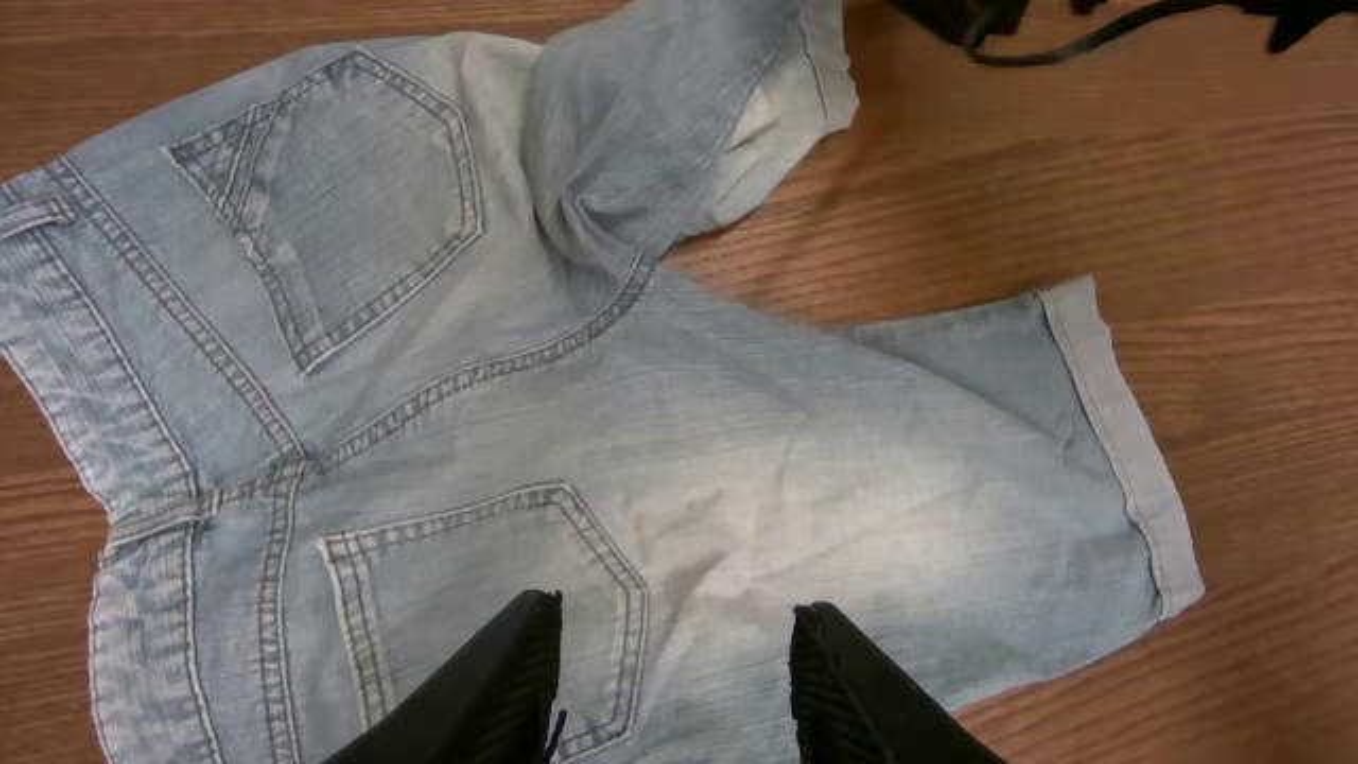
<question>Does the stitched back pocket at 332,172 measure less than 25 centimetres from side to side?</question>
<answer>yep</answer>
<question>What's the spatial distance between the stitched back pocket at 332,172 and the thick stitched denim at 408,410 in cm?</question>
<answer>roughly 12.9 centimetres</answer>
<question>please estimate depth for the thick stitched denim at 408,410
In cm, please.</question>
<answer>roughly 33.6 centimetres</answer>
